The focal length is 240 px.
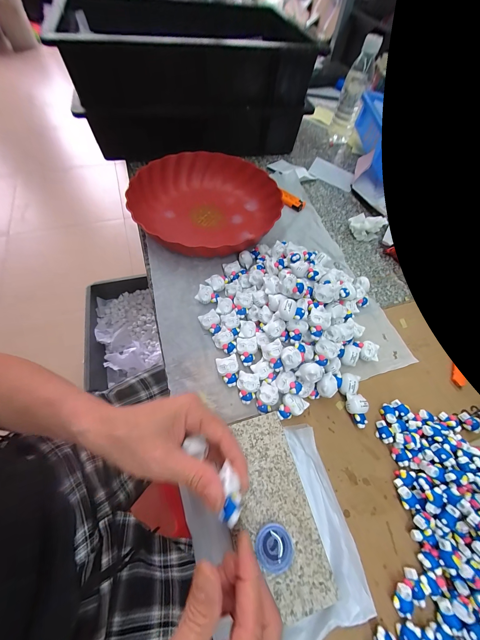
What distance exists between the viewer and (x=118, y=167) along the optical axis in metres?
1.516

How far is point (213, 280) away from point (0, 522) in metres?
0.370

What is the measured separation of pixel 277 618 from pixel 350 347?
242 mm

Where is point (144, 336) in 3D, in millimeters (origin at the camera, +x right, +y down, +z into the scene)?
(-397, 70, 1004)

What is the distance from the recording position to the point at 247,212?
45.9cm

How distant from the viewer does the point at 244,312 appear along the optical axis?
1.065 feet

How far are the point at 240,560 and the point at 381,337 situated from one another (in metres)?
0.293

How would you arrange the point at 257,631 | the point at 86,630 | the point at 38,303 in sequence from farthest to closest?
the point at 38,303
the point at 86,630
the point at 257,631

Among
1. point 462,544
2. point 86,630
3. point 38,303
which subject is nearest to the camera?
point 462,544

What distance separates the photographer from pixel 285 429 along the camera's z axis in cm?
26.8

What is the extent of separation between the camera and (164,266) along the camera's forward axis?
0.378 metres

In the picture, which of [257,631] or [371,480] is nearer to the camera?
[257,631]

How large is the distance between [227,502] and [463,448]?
253 mm

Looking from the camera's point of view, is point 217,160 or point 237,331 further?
point 217,160

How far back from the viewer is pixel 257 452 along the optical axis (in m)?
0.241

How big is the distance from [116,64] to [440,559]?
0.719 metres

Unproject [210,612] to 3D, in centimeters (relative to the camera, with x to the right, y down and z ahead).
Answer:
(-1.7, 16.7, 13.8)

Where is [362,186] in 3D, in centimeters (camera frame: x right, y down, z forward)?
(25.3, -27.5, 49.8)

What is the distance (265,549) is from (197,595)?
0.087 metres

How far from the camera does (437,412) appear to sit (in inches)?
11.43

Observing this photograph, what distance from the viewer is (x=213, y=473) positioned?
17.6 cm

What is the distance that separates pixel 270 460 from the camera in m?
0.238

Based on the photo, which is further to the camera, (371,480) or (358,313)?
(358,313)
